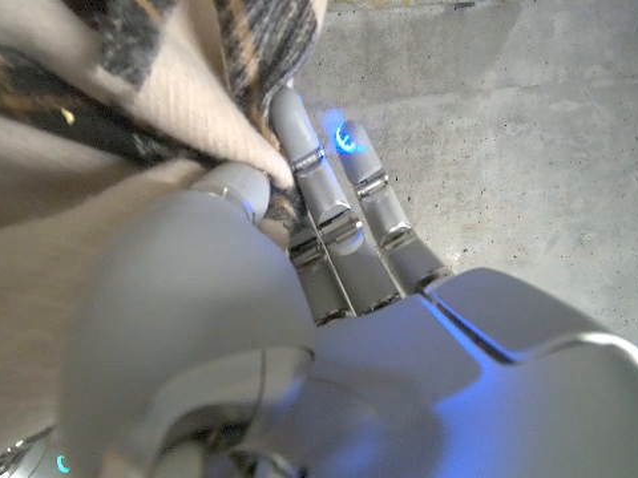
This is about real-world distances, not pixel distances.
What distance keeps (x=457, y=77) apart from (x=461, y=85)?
0.020 m

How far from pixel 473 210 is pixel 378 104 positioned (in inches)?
13.54

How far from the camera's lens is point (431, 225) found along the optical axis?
30.09 inches

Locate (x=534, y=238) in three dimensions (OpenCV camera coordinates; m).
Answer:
(0.553, 0.000, 0.783)

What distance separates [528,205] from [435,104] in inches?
13.20

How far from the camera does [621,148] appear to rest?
30.56 inches

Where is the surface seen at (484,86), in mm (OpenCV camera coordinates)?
(401, -340, 746)

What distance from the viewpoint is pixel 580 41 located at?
75.2cm

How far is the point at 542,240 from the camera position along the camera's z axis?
78.5cm

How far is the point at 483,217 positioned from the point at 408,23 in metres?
0.470

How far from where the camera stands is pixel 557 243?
2.584 feet

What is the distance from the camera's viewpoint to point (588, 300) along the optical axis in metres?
0.804

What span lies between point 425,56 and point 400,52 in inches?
2.44

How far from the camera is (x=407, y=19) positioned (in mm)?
722

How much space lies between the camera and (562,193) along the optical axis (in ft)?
2.551

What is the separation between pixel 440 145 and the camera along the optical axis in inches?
29.54

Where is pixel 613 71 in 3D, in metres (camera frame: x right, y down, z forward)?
(0.717, -0.376, 0.761)

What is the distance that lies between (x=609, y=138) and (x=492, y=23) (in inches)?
15.61
